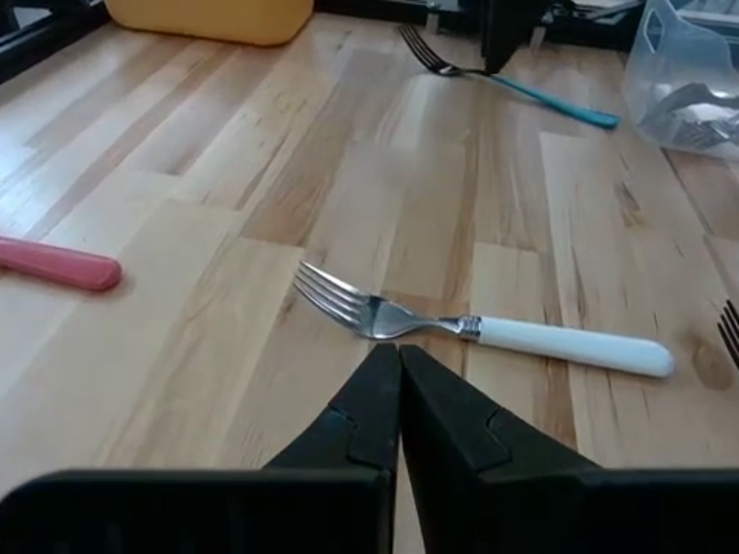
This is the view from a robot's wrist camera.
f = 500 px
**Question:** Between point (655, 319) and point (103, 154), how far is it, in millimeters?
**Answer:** 334

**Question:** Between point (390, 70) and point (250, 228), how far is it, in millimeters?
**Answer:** 244

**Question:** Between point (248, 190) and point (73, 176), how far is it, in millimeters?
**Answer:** 108

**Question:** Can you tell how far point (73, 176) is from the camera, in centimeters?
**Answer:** 29.7

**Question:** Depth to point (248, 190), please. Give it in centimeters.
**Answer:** 30.0

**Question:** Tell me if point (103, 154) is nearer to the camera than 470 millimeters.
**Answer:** yes

